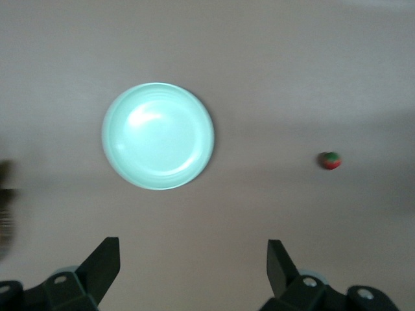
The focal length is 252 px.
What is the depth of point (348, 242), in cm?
54.0
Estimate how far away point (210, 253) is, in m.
0.536
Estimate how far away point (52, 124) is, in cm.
48.1
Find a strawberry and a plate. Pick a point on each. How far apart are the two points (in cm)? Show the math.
Strawberry: at (329, 160), depth ≈ 49.1 cm
Plate: at (158, 136), depth ≈ 48.2 cm
Difference in the image plane ≈ 33.7 cm
Depth difference = 49.1 − 48.2 = 0.9 cm
Straight-line distance = √(difference in the image plane² + depth difference²) = √(33.7² + 0.9²) = 33.7 cm
